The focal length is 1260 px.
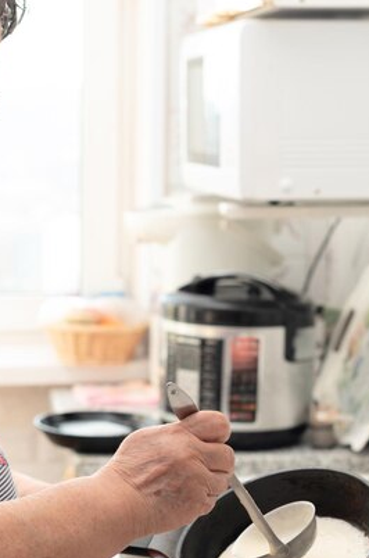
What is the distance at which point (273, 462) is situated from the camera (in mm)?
2196

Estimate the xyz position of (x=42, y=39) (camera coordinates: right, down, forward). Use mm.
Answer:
(-359, -604, 3201)

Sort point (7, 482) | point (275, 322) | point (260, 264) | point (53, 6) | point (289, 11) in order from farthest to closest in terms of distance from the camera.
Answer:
point (53, 6) > point (260, 264) > point (275, 322) > point (289, 11) > point (7, 482)

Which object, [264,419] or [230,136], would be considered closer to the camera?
[230,136]

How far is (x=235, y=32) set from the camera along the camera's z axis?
6.09 ft

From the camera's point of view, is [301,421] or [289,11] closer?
[289,11]

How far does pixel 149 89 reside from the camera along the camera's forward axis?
300 centimetres

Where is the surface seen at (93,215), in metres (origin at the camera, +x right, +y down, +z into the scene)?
(-0.23, -0.16, 3.25)

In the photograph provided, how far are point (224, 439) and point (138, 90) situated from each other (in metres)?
2.11

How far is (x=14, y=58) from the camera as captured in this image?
319 cm

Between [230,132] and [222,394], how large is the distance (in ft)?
1.77

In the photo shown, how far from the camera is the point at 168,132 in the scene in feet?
9.81

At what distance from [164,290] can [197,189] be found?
497 mm

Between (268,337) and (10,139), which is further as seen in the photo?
(10,139)

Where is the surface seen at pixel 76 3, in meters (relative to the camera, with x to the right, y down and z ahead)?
(-0.27, -0.70, 3.21)

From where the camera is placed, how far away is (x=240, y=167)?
1842 mm

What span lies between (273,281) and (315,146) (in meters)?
0.80

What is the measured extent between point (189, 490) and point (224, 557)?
30cm

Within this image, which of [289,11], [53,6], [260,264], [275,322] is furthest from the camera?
[53,6]

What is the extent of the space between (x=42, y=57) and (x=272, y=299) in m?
1.23

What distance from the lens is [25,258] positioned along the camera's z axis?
3.27 m

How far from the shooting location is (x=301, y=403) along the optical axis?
229cm

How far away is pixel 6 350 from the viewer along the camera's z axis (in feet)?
10.4
